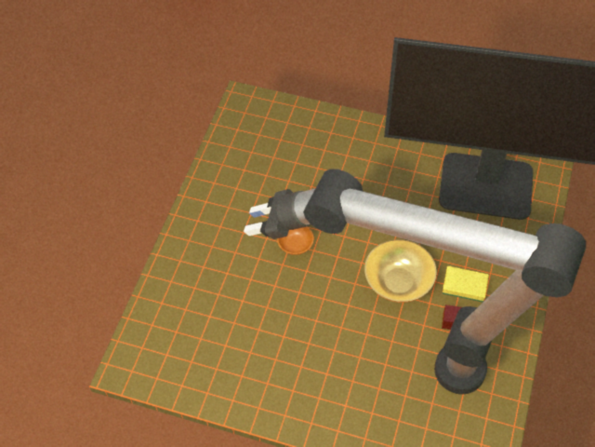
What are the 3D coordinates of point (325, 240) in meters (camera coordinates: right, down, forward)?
(0.067, 0.041, 2.190)

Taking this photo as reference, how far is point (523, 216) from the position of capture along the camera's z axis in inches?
86.88

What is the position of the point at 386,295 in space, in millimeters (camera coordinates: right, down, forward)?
(200, 162, 2090)

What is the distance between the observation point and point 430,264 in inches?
82.80

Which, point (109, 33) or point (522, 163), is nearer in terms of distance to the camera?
point (522, 163)

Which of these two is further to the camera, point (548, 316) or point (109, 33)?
point (109, 33)

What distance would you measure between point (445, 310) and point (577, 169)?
1.56m

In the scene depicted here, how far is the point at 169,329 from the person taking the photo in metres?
2.07

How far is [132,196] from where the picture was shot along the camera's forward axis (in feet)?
10.98

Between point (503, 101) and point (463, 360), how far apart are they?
1.858 ft

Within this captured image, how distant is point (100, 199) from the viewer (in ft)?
10.96

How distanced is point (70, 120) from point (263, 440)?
1.98 metres

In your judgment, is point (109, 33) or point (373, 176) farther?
point (109, 33)

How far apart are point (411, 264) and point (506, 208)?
11.14 inches

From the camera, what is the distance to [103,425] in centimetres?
287.9

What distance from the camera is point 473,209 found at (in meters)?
2.22

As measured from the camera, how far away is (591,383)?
2.93 meters
